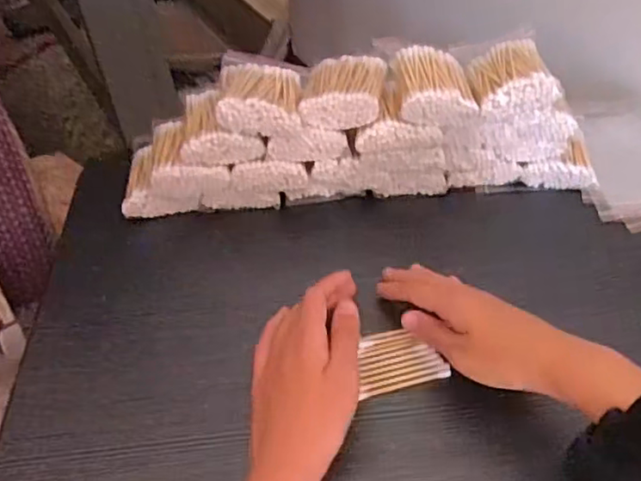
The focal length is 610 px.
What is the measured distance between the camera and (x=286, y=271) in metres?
0.566

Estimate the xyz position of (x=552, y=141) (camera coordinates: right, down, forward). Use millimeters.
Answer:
(199, -85, 503)

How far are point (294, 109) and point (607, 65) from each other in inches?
17.68

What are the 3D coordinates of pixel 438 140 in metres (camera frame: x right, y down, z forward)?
(0.093, -0.079, 0.471)

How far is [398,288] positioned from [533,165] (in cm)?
18.7

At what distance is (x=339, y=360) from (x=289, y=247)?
0.683 ft

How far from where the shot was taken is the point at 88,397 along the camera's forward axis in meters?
0.472

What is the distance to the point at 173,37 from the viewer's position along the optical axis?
5.853 feet

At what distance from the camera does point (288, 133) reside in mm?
475

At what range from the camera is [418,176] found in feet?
1.695

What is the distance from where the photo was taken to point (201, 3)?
174.3cm

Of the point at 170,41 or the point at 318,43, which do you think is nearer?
the point at 318,43

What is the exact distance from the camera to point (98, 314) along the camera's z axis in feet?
1.619

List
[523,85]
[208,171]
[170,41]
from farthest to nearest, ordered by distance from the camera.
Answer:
[170,41]
[208,171]
[523,85]

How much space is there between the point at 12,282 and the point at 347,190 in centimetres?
29.6

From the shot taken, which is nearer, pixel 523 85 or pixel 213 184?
pixel 523 85

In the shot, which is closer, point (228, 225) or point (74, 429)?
point (74, 429)

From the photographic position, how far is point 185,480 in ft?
1.621

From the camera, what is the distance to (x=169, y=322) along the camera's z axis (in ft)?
1.722

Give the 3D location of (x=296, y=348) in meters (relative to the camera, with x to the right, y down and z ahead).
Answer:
(-0.014, 0.067, 0.381)

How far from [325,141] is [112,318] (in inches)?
8.72

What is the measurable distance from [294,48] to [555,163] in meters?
0.886

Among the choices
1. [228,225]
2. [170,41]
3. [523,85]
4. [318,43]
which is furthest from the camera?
[170,41]
